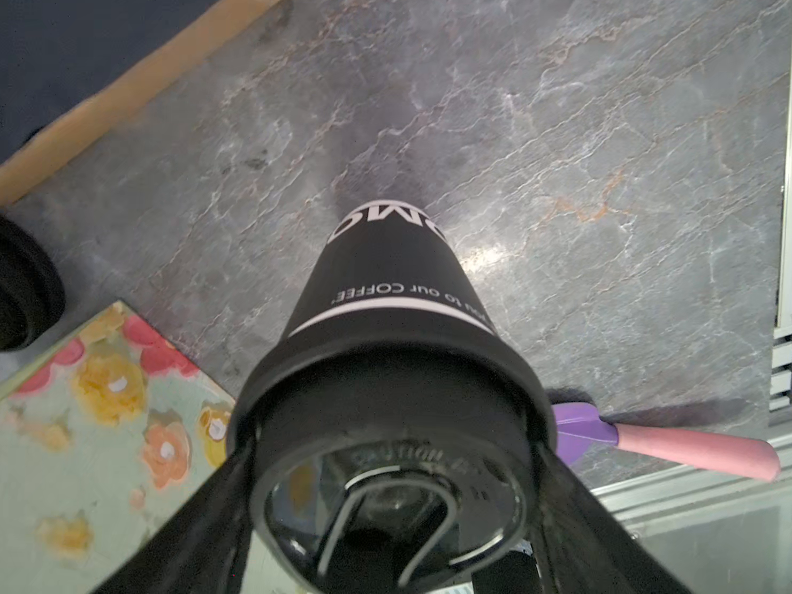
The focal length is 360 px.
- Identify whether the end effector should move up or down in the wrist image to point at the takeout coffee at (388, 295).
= up
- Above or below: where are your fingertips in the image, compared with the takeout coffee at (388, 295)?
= below
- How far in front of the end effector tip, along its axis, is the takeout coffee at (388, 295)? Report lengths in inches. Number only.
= 0.7
